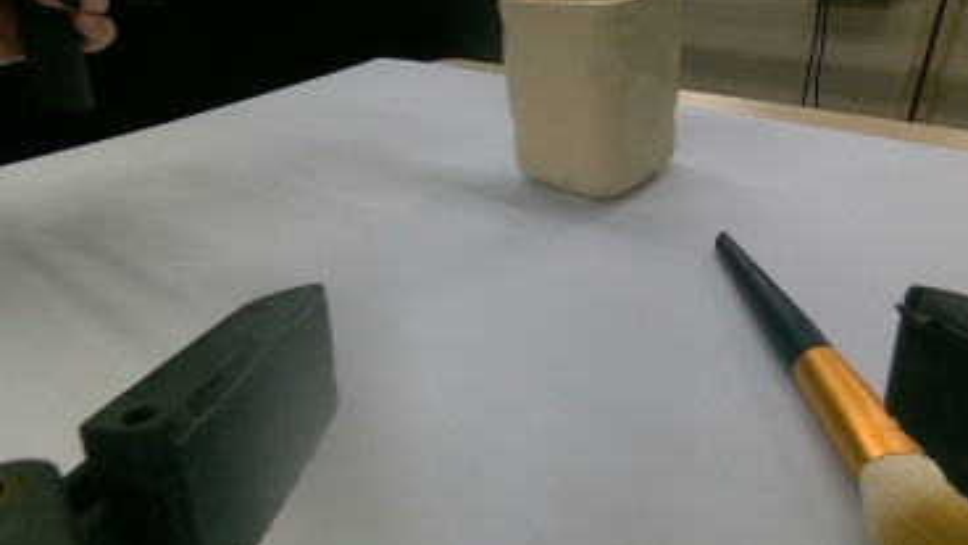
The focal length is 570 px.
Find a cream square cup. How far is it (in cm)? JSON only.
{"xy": [590, 38], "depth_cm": 27.7}
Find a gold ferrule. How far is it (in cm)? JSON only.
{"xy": [866, 433], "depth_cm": 16.7}
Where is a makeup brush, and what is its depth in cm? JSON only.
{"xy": [940, 538], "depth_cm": 13.7}
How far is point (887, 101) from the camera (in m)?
1.333
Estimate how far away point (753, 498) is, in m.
0.168
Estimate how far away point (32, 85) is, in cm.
30.1
